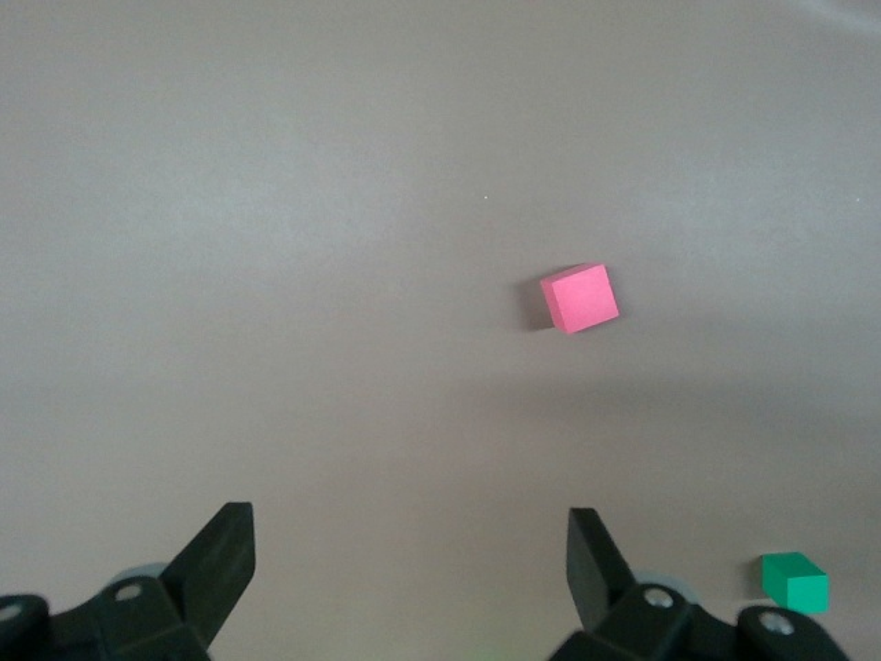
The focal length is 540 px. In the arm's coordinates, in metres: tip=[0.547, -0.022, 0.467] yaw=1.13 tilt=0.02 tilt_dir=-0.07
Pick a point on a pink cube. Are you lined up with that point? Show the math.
Pink cube: pixel (580, 296)
Where the gripper would land: (433, 345)
Gap right in the picture ~ 0.158 m
Gap up in the picture ~ 0.057 m
Picture right, in the arm's axes = (cos(yaw), sin(yaw)) = (cos(1.13), sin(1.13)) = (0.427, 0.904)
Picture up, in the arm's axes = (-sin(yaw), cos(yaw)) = (-0.904, 0.427)
Move = gap right * picture right + gap up * picture up = 0.158 * (0.427, 0.904) + 0.057 * (-0.904, 0.427) = (0.016, 0.167) m
Target = tip + move = (0.547, -0.022) + (0.016, 0.167) = (0.563, 0.145) m
Distance to move = sqrt(0.016**2 + 0.167**2) = 0.168 m
Lined up (within 0.02 m)? 0.168 >= 0.02, so no
